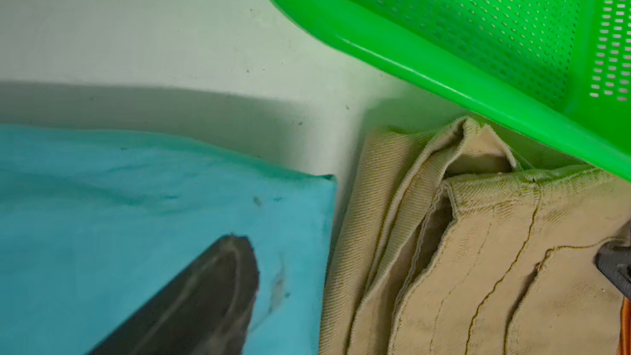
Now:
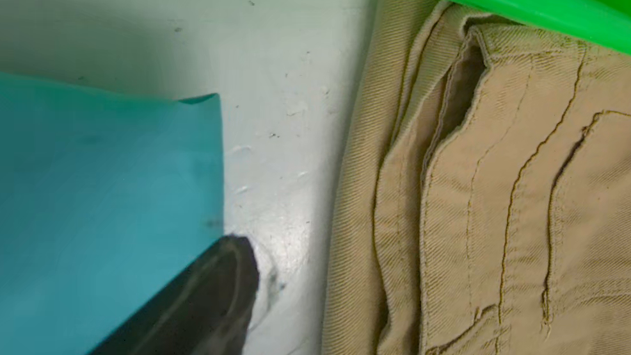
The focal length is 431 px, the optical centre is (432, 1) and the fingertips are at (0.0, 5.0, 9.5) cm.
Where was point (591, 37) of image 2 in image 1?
[583, 158]
